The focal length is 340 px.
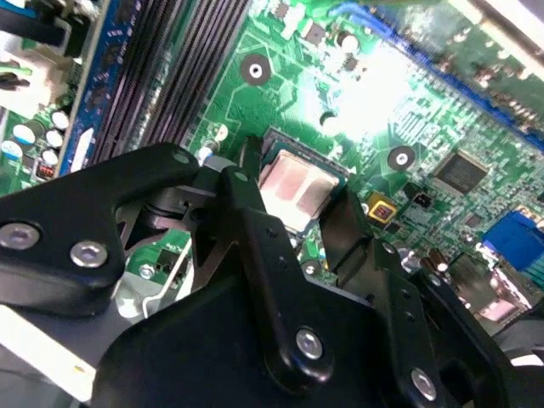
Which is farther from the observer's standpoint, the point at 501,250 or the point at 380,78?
the point at 501,250

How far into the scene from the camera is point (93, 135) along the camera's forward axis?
129 mm

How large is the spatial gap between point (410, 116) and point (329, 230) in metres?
0.06

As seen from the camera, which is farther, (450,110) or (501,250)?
(501,250)

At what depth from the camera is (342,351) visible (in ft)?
0.25

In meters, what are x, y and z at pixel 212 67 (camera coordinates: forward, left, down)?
(0.129, 0.022, -0.051)

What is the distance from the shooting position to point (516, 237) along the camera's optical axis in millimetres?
160

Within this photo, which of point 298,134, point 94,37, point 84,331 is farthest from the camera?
point 298,134

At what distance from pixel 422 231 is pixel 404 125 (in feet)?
0.20

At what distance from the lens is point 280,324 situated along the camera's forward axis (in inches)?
2.57

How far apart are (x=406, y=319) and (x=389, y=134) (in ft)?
0.28

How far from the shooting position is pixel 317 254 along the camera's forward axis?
0.18 m

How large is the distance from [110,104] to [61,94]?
0.02 m

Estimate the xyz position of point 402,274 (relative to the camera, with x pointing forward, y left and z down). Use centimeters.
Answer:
(11.7, -4.6, 2.6)

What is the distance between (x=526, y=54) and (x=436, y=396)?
7.0 centimetres

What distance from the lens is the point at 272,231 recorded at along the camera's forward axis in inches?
3.54

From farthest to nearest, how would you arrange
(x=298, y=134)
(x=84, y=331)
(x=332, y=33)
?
(x=298, y=134) > (x=332, y=33) > (x=84, y=331)

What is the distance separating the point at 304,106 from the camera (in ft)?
0.46

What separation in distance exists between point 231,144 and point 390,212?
8.0 cm

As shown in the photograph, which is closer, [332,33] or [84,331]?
[84,331]

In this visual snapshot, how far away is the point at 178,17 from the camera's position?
118mm

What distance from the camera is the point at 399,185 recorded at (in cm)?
15.9

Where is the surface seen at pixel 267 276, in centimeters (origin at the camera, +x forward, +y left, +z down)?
(7.5, 0.1, 1.7)
